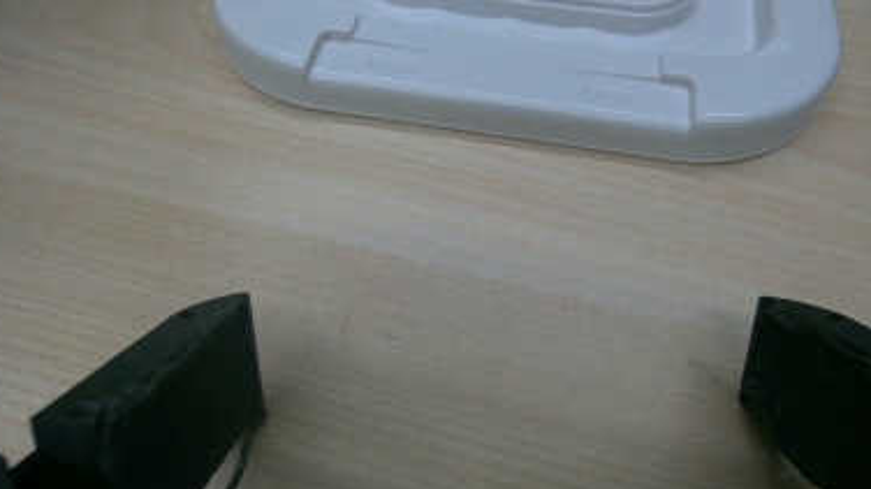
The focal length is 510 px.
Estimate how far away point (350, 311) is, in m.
0.11
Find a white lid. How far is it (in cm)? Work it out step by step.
Location: (545, 70)
Edge pixels: (249, 82), (830, 82)
Size in the image = 830 - 249 = 581 px
Real size ~ 14.6 cm
Depth = focal length * real size / size in the image = 510 * 14.6 / 581 = 12.8 cm
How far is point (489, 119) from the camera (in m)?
0.13
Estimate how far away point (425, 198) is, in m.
0.12
